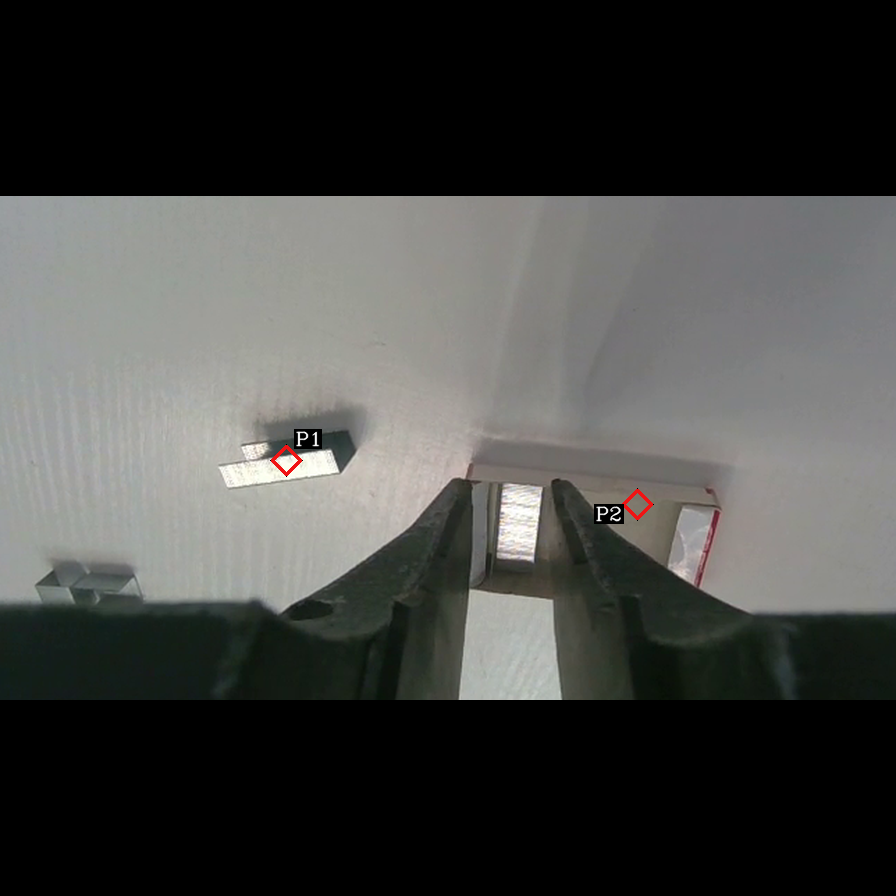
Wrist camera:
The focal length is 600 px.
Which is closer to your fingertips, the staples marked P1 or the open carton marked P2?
The open carton
